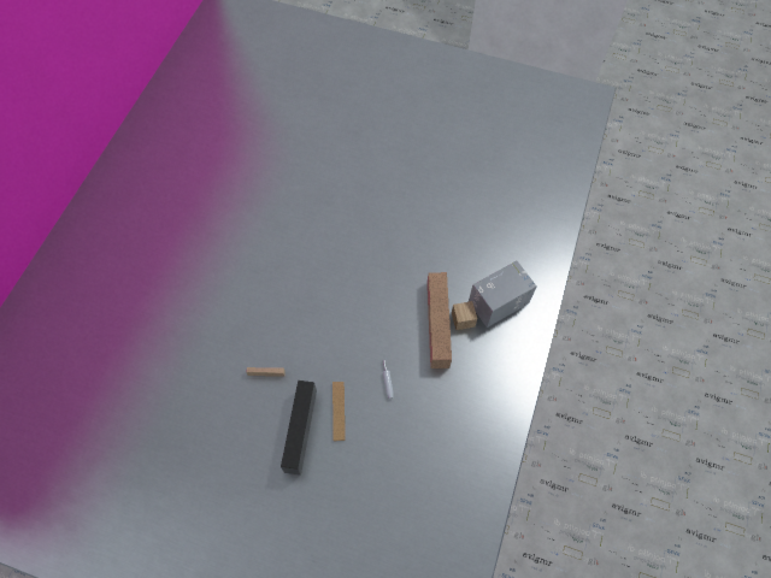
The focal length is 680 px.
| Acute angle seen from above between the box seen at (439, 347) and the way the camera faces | 1 deg |
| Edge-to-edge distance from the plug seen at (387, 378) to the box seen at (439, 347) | 6cm |
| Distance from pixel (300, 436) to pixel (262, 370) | 12cm |
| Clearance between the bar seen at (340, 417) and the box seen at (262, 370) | 7cm |
